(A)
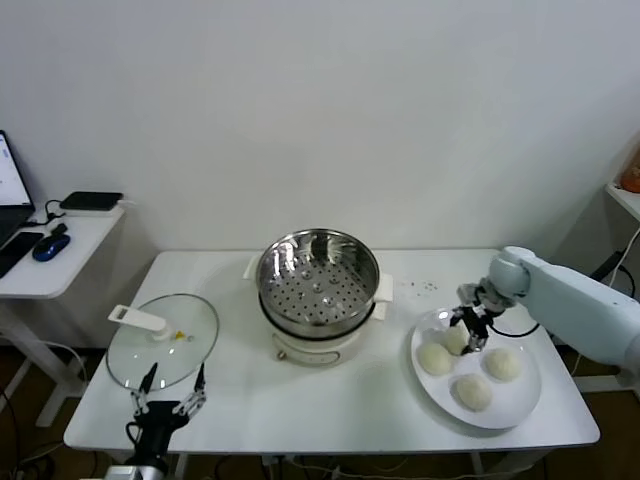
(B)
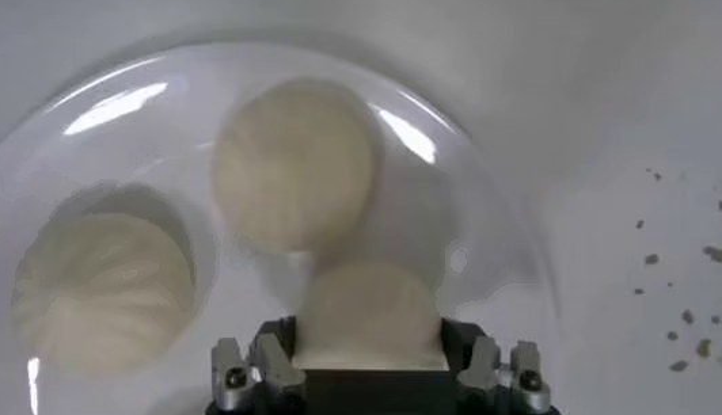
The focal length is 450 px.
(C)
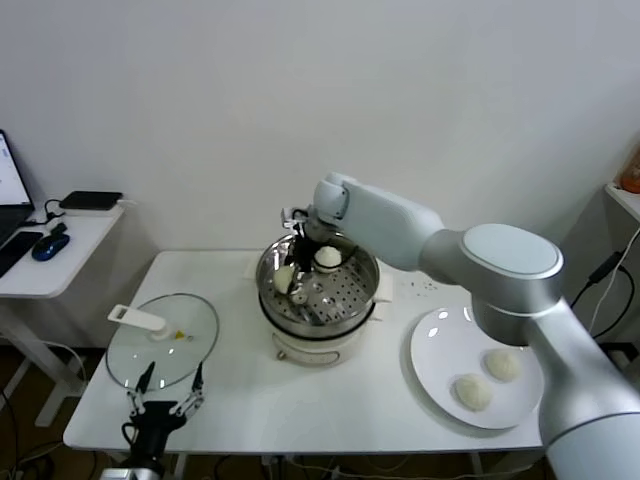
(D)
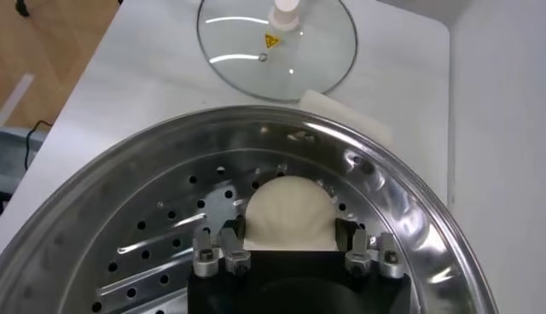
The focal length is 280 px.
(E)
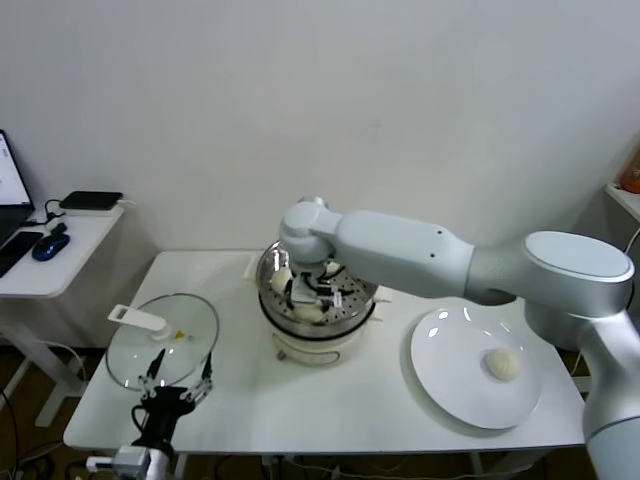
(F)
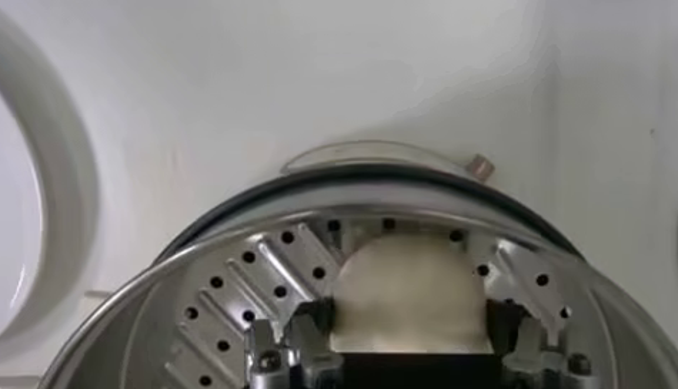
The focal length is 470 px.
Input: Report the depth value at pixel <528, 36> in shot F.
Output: about 35.0 centimeters
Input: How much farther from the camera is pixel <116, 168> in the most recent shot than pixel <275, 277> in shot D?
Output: 25.0 centimeters
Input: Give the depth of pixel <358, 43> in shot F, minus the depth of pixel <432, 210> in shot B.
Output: 11.5 centimeters
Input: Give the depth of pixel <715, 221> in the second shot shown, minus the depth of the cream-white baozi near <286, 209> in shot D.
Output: 4.8 centimeters
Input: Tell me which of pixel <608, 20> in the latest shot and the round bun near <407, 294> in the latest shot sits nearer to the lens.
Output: the round bun near <407, 294> in the latest shot
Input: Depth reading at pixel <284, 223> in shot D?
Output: about 22.2 centimeters
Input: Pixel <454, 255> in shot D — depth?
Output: about 17.9 centimeters
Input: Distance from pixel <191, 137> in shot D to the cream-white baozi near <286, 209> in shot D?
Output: about 9.3 centimeters
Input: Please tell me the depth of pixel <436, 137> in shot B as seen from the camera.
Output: about 23.4 centimeters
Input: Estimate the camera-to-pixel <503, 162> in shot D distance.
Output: about 36.4 centimeters
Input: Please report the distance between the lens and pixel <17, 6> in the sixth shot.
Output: about 36.1 centimeters
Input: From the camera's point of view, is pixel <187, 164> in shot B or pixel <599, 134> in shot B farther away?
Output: pixel <599, 134> in shot B
